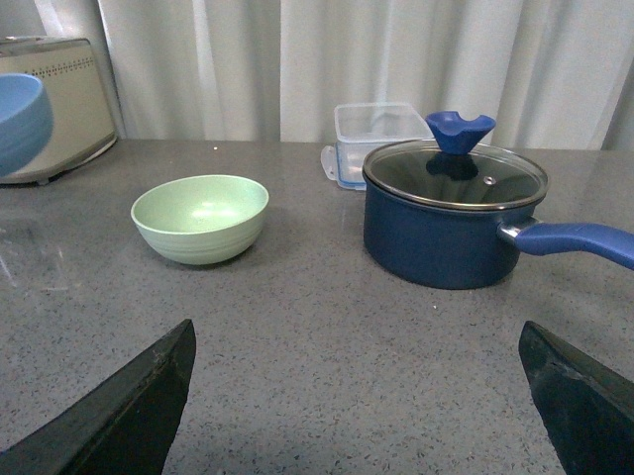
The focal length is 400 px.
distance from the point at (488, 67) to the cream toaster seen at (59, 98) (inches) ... 26
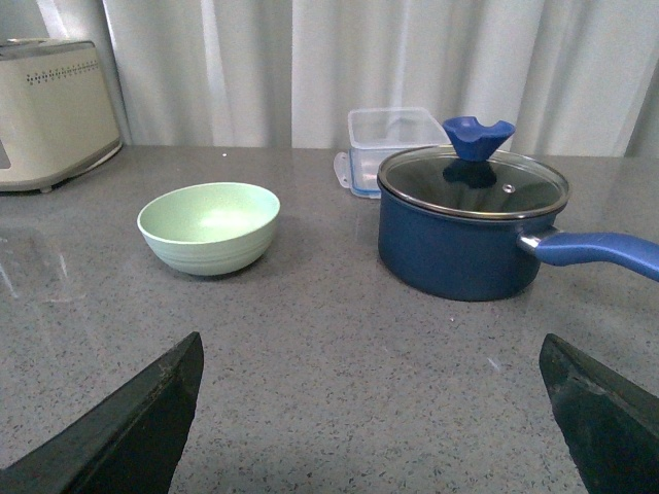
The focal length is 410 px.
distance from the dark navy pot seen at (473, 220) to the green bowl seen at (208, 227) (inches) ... 11
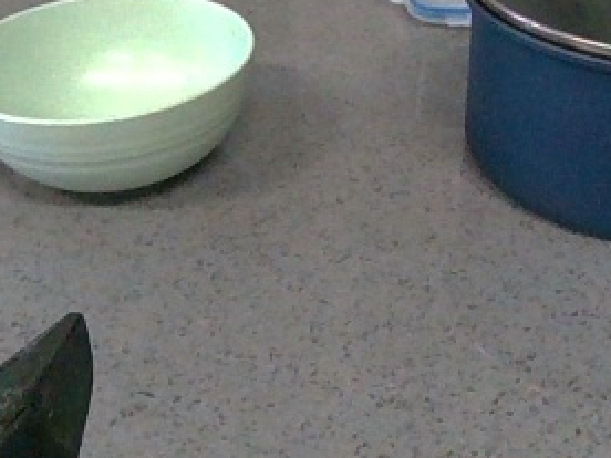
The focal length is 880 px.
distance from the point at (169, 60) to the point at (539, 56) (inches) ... 8
